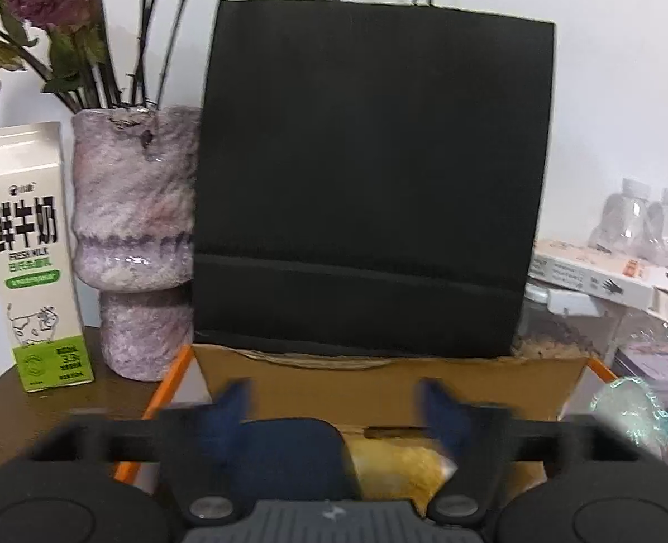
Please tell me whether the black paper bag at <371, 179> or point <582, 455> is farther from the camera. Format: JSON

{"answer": "black paper bag at <371, 179>"}

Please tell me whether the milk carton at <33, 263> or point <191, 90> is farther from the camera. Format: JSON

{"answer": "point <191, 90>"}

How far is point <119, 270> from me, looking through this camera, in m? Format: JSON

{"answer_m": 0.300}

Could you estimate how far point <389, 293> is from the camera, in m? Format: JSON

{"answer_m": 0.304}

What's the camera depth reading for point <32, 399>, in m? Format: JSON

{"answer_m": 0.292}

